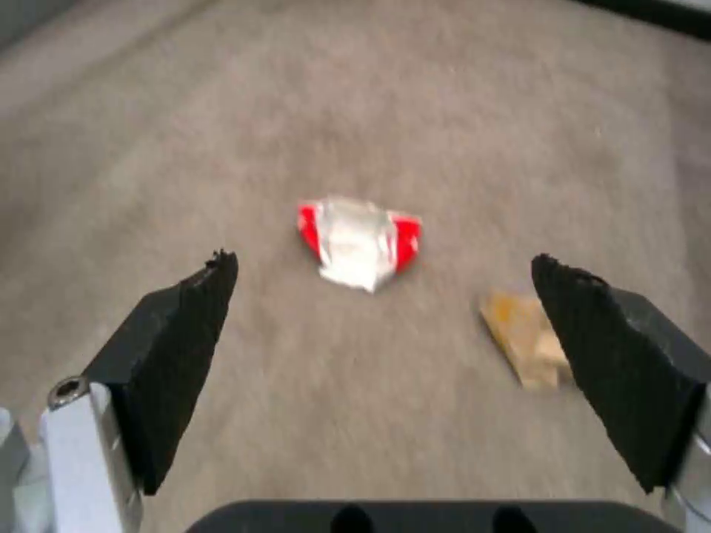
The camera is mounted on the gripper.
- the tan paper scrap at 527,339 to the red-and-white paper scrap at 360,240 straight line (cm): 19.9
- spatial distance point 415,343 to point 154,110 (cm): 50.2
- the red-and-white paper scrap at 360,240 range from camera (cm): 42.7
